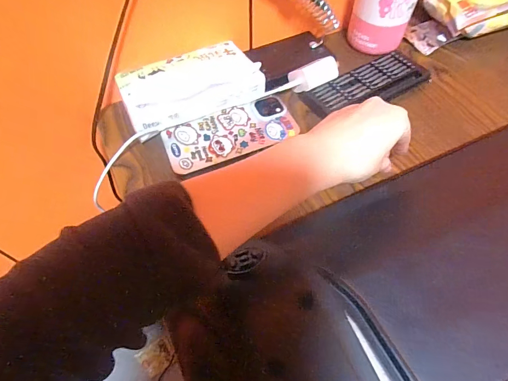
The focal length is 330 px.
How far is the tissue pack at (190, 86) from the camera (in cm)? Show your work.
Opposite edges: (125, 105), (261, 63)
Physical size parallel to the image plane ≈ 15.9 cm
Apparent size = sqrt((261 - 125)^2 + (105 - 63)^2) = 142 px
Distance from the camera = focal length * physical size / apparent size = 330 * 15.9 / 142 = 37.0 cm
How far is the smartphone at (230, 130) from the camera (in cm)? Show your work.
Opposite edges: (167, 155), (290, 114)
Physical size parallel to the image plane ≈ 14.2 cm
Apparent size = sqrt((290 - 167)^2 + (155 - 114)^2) = 130 px
Distance from the camera = focal length * physical size / apparent size = 330 * 14.2 / 130 = 36.0 cm
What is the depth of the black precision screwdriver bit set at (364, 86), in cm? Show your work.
Opposite edges: (315, 114), (418, 64)
Physical size parallel to the image plane ≈ 14.1 cm
Apparent size = sqrt((418 - 315)^2 + (114 - 64)^2) = 114 px
Distance from the camera = focal length * physical size / apparent size = 330 * 14.1 / 114 = 40.8 cm
